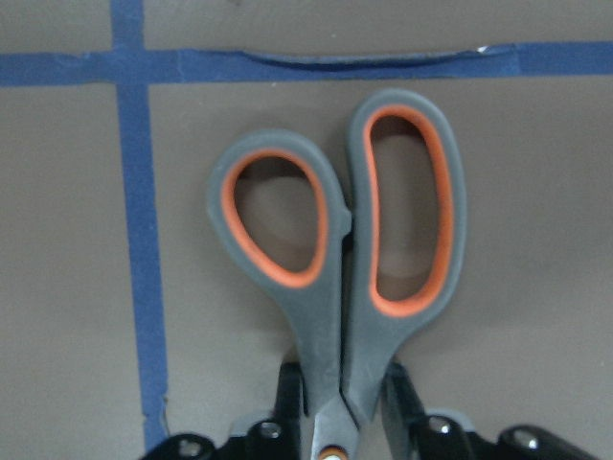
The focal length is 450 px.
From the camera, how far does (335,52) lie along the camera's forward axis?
0.14 m

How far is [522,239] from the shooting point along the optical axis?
0.15 meters

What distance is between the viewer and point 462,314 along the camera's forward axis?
150mm

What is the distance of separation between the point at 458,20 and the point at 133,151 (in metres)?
0.11

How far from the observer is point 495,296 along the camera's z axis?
5.87 inches

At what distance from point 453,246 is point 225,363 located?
0.09 m

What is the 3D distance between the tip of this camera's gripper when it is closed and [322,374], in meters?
0.02

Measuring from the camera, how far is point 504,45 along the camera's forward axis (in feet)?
0.45

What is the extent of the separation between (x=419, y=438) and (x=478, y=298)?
0.06 m

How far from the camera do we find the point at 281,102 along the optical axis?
13.9 cm

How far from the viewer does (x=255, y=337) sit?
0.15 metres

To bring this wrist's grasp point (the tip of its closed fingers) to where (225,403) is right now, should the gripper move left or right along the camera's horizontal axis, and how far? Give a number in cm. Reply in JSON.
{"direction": "left", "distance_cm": 4.1}

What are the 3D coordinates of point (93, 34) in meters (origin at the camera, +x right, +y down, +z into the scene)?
(-0.066, -0.061, 0.136)

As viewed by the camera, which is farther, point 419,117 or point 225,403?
point 225,403

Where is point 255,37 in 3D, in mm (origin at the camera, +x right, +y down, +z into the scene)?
(-16, -59, 136)

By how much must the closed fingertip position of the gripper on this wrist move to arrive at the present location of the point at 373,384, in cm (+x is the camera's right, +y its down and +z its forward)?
(0.9, -0.8, -1.5)

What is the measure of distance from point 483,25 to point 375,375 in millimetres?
114

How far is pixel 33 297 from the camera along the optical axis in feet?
0.49

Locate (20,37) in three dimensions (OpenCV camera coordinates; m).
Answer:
(-0.088, -0.060, 0.136)

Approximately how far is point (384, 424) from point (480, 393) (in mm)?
35

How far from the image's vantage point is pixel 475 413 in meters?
0.16

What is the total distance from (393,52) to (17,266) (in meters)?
0.14

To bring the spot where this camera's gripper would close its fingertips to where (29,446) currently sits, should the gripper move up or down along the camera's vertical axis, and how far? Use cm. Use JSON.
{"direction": "down", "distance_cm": 1.9}
